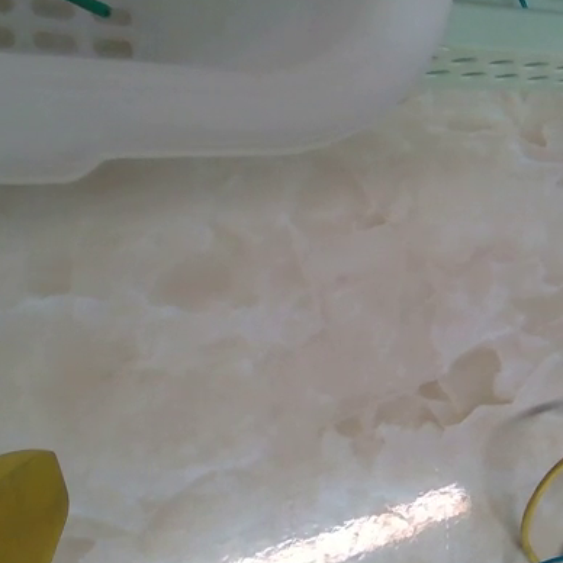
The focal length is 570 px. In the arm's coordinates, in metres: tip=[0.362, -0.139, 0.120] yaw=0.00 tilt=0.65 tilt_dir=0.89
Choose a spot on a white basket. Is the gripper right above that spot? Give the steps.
White basket: at (256, 38)
Spot straight below the gripper: (211, 391)
Offset right in the picture ≈ -0.006 m (as if seen from straight overhead; perspective puts the point's pixel right of the landing spot)
Offset up in the picture ≈ 0.090 m
Picture right, in the arm's axes = (cos(yaw), sin(yaw)) = (cos(0.00), sin(0.00)) = (1.000, 0.000)
Picture up, in the arm's axes = (-sin(yaw), cos(yaw)) = (0.000, 1.000)
Move = offset right × picture right + offset up × picture up = -0.006 × (1.000, 0.000) + 0.090 × (0.000, 1.000) = (-0.006, 0.090) m
Target = tip + move = (0.362, -0.139) + (-0.006, 0.090) = (0.356, -0.049) m
Length of the move = √((-0.006)² + 0.090²) = 0.090 m
Lined up (within 0.02 m)? 0.090 ≥ 0.02, so no
